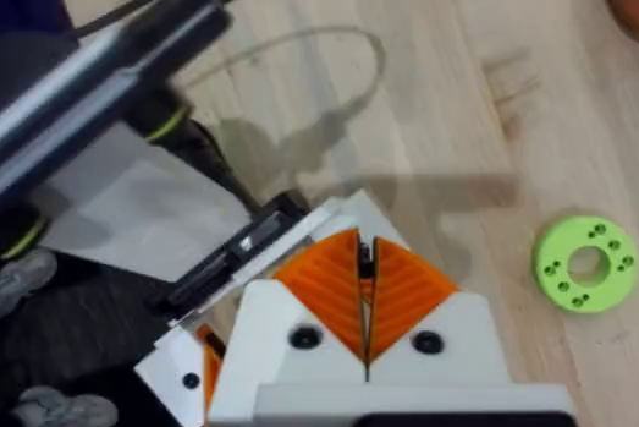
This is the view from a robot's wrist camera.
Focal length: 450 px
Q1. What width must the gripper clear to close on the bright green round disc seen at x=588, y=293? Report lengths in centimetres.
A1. 9.0 cm

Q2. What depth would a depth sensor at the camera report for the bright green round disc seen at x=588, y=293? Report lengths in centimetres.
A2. 40.3 cm

